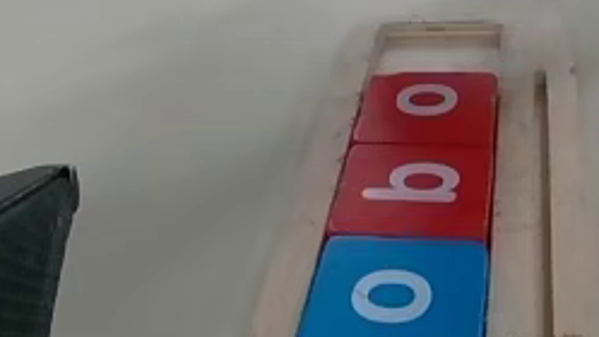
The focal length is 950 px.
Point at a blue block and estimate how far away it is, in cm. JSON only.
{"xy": [386, 297], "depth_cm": 15.7}
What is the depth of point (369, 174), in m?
0.189
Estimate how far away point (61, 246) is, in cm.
10.3
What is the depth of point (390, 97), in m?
0.214
